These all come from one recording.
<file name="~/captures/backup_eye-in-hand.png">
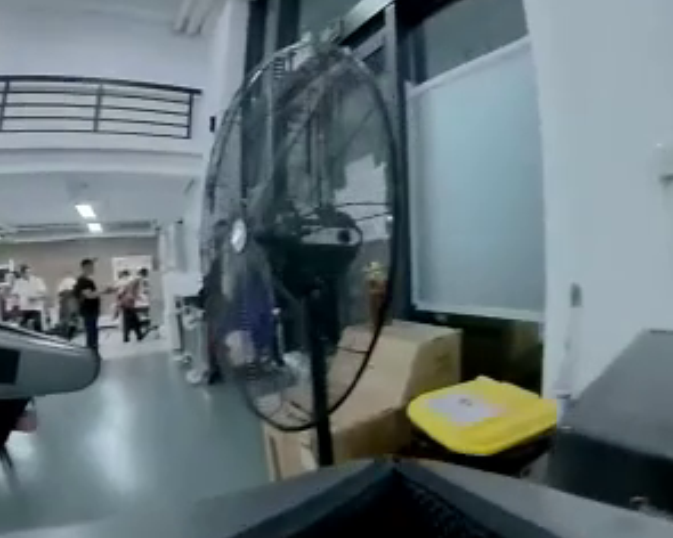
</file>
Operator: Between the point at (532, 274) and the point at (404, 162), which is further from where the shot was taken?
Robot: The point at (404, 162)
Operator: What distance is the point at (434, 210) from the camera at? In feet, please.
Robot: 5.8 feet
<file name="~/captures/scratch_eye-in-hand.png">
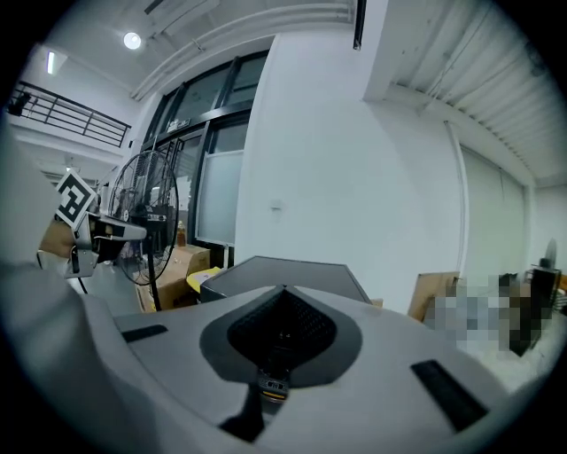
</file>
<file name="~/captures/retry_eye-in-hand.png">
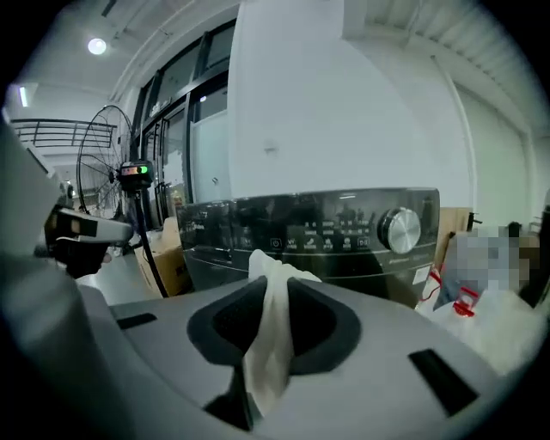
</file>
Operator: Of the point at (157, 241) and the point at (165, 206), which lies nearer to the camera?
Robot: The point at (157, 241)
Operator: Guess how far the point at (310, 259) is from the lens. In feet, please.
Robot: 0.6 feet
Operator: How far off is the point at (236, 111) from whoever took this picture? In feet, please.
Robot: 3.1 feet
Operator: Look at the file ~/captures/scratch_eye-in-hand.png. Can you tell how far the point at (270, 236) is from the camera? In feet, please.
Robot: 3.8 feet
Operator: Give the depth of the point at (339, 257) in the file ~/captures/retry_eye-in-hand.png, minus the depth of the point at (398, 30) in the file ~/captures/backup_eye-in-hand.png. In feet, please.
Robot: -5.4 feet
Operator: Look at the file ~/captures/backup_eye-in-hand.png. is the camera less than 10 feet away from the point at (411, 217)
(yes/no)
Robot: Yes
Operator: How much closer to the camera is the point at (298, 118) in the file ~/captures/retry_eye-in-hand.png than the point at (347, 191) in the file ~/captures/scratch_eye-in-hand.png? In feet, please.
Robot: 0.7 feet
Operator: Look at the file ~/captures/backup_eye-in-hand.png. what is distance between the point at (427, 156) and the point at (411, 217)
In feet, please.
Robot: 1.1 feet
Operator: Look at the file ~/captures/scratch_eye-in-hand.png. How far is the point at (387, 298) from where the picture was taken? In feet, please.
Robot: 3.2 feet
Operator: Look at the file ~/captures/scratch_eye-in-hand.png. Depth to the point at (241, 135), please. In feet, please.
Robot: 5.5 feet
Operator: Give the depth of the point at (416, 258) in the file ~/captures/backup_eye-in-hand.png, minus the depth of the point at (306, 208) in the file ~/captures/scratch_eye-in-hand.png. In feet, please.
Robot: 2.6 feet
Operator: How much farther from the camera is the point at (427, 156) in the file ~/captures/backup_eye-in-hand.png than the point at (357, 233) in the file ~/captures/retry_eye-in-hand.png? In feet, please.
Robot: 5.3 feet
